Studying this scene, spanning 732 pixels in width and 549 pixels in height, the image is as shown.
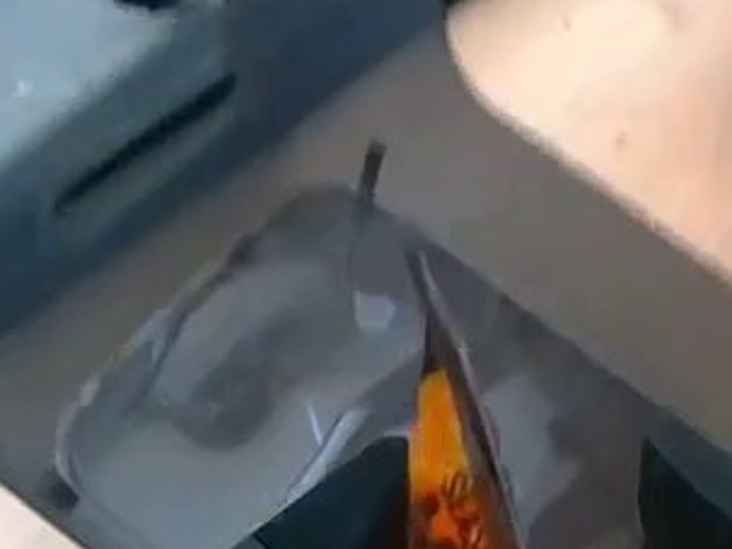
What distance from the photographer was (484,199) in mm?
219

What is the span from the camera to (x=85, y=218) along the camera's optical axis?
0.169 metres

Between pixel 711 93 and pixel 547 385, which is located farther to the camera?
pixel 711 93

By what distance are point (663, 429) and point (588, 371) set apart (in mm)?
28

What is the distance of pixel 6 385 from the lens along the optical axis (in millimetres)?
203

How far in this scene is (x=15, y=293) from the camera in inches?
6.16

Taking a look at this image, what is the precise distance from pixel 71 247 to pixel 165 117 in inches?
1.33

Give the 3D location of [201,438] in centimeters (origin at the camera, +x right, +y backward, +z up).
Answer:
(-4.2, -20.6, -4.3)

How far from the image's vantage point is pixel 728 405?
21.2 centimetres

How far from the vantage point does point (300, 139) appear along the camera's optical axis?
0.228 m

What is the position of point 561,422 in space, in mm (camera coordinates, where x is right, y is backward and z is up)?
(57, -222, -43)

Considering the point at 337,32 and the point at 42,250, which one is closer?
the point at 42,250

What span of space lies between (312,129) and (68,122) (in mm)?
81

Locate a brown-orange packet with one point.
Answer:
(467, 538)

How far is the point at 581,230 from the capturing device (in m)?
0.204

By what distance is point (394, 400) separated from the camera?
218mm

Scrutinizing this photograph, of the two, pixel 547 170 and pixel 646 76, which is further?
pixel 646 76

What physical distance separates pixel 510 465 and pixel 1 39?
131.8 cm
